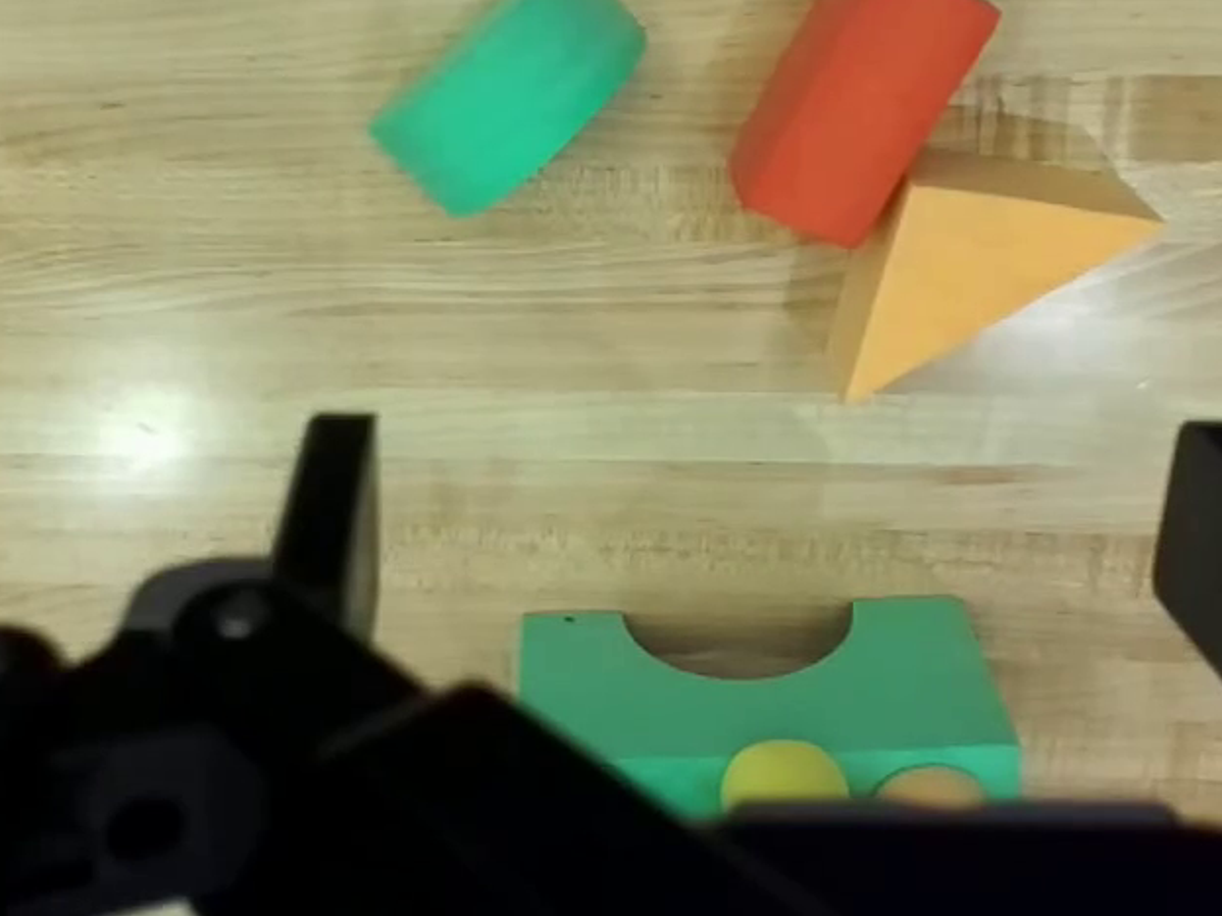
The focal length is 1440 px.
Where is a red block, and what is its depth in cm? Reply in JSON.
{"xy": [895, 30], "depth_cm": 37.4}
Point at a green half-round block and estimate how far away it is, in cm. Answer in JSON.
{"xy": [530, 73], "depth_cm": 38.2}
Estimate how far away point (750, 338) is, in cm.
46.1
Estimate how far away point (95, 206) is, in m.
0.457
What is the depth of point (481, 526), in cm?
49.9
